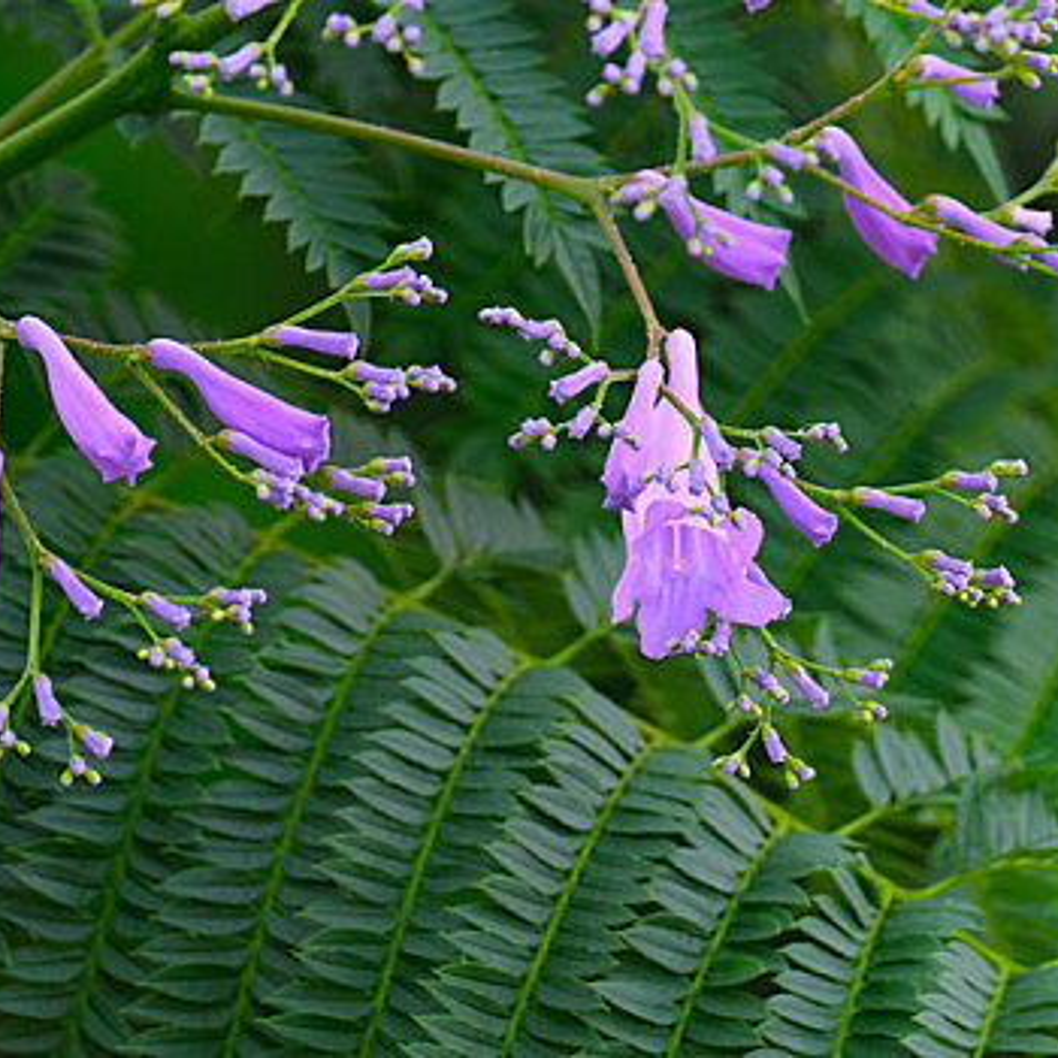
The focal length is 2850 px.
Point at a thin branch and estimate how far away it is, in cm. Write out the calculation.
Location: (388, 137)
Edge pixels: (176, 92), (593, 188)
Size in the image = √((593 - 176)² + (188 - 92)²) = 428 px
Actual size ≈ 8.5 cm
Distance from the camera = focal length · actual size / size in the image = 2850 · 8.5 / 428 = 56.6 cm
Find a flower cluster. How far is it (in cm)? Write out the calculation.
Location: (726, 536)
Edge pixels: (485, 312), (890, 663)
Size in the image = √((890 - 485)² + (663 - 312)²) = 536 px
Actual size ≈ 10.5 cm
Distance from the camera = focal length · actual size / size in the image = 2850 · 10.5 / 536 = 55.8 cm
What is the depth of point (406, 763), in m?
0.651
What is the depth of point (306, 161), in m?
0.679
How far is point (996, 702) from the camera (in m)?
0.799
